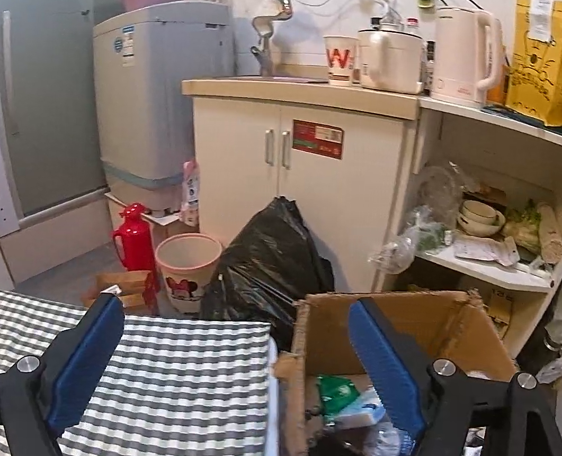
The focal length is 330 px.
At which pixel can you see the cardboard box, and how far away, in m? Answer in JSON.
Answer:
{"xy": [469, 330], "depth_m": 0.348}

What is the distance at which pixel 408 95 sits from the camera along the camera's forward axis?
68.9 centimetres

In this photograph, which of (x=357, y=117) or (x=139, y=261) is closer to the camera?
(x=357, y=117)

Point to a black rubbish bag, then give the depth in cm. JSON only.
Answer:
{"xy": [269, 256], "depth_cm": 85.7}

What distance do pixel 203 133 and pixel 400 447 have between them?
99.5cm

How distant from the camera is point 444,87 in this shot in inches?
25.80

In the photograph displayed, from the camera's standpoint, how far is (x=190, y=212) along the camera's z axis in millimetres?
1184

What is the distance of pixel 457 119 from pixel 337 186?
20.00 inches

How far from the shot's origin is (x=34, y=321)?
1.249 feet

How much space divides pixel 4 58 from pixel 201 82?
833 millimetres

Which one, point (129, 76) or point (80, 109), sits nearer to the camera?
point (129, 76)

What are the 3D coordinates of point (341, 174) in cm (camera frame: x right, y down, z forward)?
(15.2, -13.1, 79.6)

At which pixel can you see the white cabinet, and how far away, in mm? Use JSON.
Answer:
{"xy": [306, 182], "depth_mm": 865}

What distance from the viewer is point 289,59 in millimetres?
1175

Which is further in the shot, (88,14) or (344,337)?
(88,14)

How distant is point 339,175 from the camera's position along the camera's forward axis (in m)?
0.802

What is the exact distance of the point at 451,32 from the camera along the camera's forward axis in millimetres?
588

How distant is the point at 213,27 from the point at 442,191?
38.71 inches

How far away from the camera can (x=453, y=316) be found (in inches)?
14.39

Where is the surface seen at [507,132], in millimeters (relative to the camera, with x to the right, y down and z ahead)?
(731, -283, 826)
